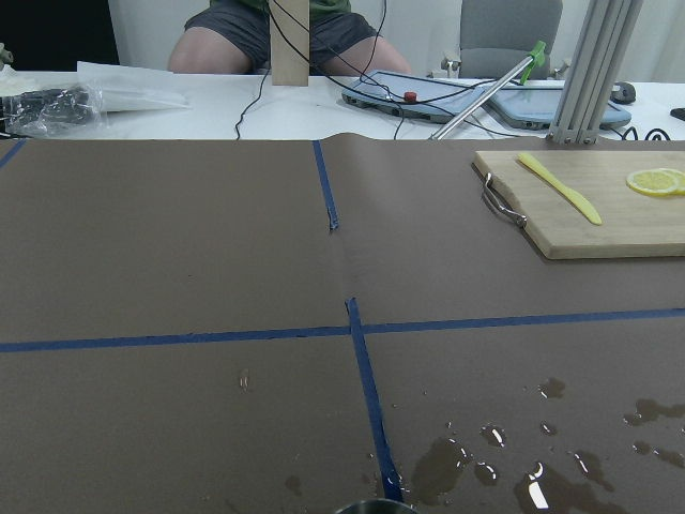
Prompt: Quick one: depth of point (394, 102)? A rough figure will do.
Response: Roughly 1107 mm.

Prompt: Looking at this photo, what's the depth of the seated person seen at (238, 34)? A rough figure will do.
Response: The seated person seen at (238, 34) sits about 1405 mm away.

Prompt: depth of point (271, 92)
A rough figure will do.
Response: I'd estimate 1216 mm.

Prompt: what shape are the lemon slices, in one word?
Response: round

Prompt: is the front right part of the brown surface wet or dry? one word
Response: wet

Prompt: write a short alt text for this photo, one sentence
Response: a brown work surface marked with blue tape, with splashes of liquid on it and a wooden board with a yellow knife at the right.

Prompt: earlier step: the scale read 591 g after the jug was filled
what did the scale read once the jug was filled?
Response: 591 g

